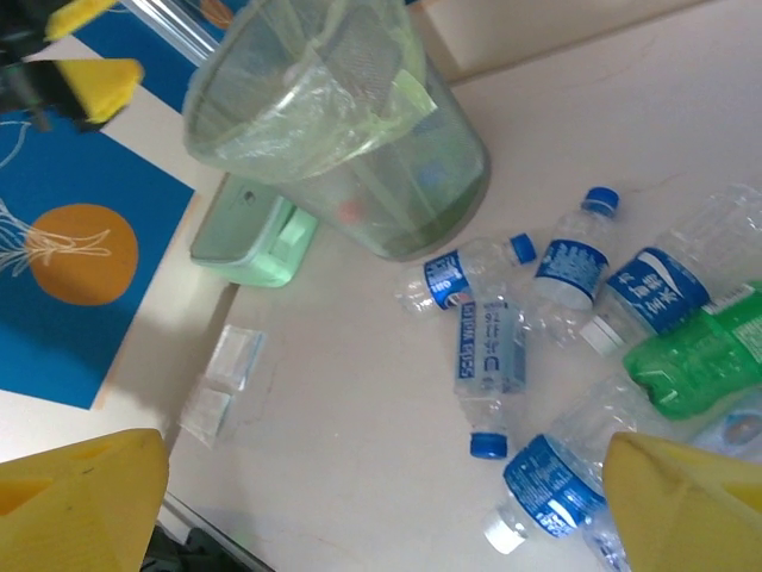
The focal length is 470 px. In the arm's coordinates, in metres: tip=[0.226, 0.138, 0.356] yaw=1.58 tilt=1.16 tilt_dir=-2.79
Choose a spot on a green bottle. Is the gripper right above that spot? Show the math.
Green bottle: at (686, 368)
Spot straight below the gripper: (680, 551)
Gap right in the image ≈ 0.044 m
Gap up in the image ≈ 0.106 m
Image right, in the arm's axes = (cos(yaw), sin(yaw)) = (cos(1.58), sin(1.58)) = (-0.009, 1.000)
Image up, in the arm's axes = (-sin(yaw), cos(yaw)) = (-1.000, -0.009)
Move = gap right * image right + gap up * image up = 0.044 * (-0.009, 1.000) + 0.106 * (-1.000, -0.009) = (-0.106, 0.043) m
Goal = tip + move = (0.226, 0.138) + (-0.106, 0.043) = (0.120, 0.181) m
Distance to move = sqrt((-0.106)^2 + 0.043^2) = 0.114 m
Lined up (within 0.02 m)? 0.114 >= 0.02, so no
